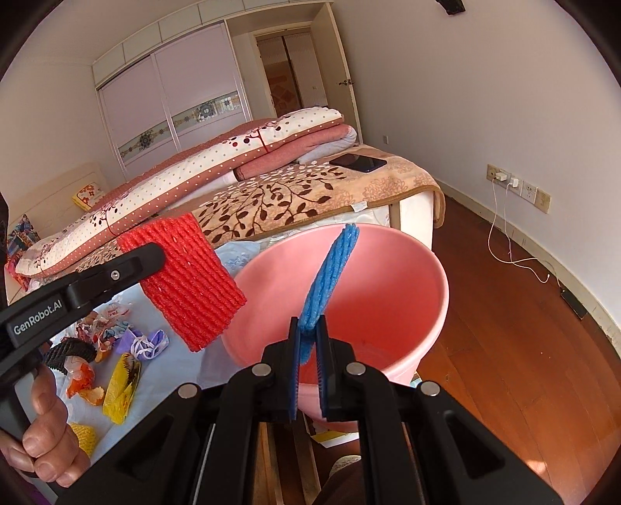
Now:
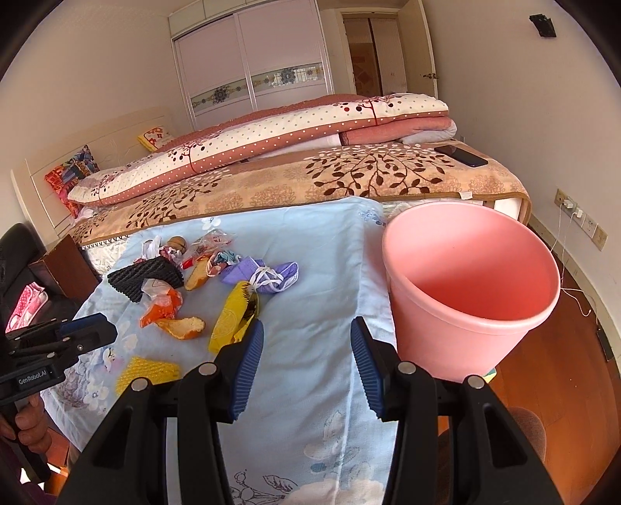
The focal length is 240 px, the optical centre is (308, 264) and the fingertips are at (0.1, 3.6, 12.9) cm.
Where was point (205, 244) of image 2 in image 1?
[102, 320]
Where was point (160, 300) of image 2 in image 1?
[75, 375]
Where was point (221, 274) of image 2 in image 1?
[113, 346]
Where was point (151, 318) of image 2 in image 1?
[74, 390]
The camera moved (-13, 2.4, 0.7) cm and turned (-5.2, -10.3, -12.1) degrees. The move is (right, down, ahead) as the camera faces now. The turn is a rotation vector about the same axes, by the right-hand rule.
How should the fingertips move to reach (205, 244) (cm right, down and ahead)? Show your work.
In image 1: (102, 320)
Lens distortion: too large to triangulate
Depth ≈ 30.3 cm
Right of the camera ≈ -13.9 cm
Down from the camera ≈ -2.6 cm
From the fingertips = (right, down, depth) - fingertips = (-13.9, -2.6, 30.3) - (0.1, 3.6, 12.9) = (-14.0, -6.2, 17.4) cm
Between the fingers? no
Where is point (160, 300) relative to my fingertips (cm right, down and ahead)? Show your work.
In image 1: (75, 375)
Lens distortion: too large to triangulate
Depth ≈ 23.4 cm
Right of the camera ≈ -16.9 cm
Down from the camera ≈ 4.2 cm
From the fingertips = (right, down, depth) - fingertips = (-16.9, 4.2, 23.4) - (0.1, 3.6, 12.9) = (-17.0, 0.6, 10.5) cm
Between the fingers? no
